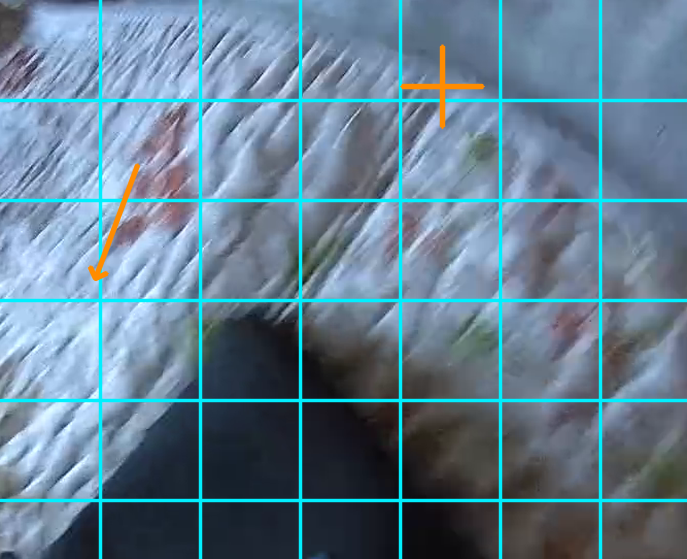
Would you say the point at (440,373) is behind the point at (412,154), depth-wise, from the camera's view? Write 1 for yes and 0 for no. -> 0
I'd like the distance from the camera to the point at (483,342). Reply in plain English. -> I'd estimate 18.1 centimeters.
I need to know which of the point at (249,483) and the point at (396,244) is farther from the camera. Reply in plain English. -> That's the point at (396,244).
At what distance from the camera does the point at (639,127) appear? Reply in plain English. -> 18.3 centimeters, roughly.
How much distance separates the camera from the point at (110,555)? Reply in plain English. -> About 19.0 centimeters from the camera.
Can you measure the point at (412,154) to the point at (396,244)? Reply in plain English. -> About 3.5 centimeters, straight-line.
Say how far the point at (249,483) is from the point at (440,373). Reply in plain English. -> Roughly 6.6 centimeters in a straight line.
